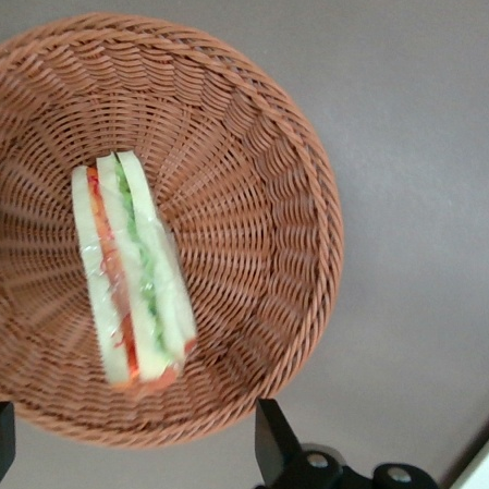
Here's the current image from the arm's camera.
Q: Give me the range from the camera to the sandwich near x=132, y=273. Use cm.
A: 24 cm from the camera.
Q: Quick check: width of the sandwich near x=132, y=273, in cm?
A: I'd say 5 cm.
